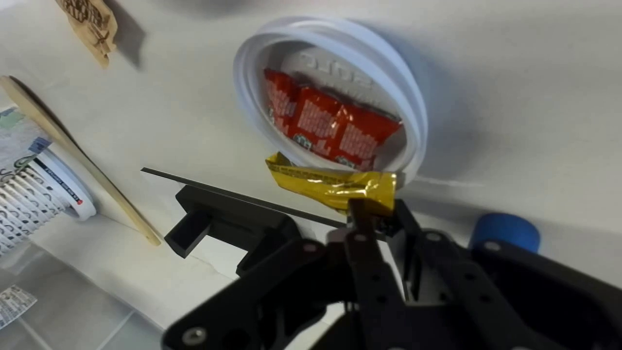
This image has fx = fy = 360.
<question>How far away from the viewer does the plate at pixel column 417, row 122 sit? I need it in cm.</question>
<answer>I'd say 14.2 centimetres.</answer>
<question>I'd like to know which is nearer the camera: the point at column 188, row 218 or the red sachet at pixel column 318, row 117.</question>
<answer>Pretty sure it's the red sachet at pixel column 318, row 117.</answer>
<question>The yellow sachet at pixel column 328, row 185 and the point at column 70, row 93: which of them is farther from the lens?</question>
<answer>The point at column 70, row 93 is further away.</answer>
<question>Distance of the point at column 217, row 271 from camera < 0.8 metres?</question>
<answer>yes</answer>
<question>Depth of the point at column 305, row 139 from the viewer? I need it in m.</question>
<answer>The depth is 0.175 metres.</answer>
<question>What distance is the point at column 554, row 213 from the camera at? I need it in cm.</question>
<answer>Maybe 15.6 centimetres.</answer>
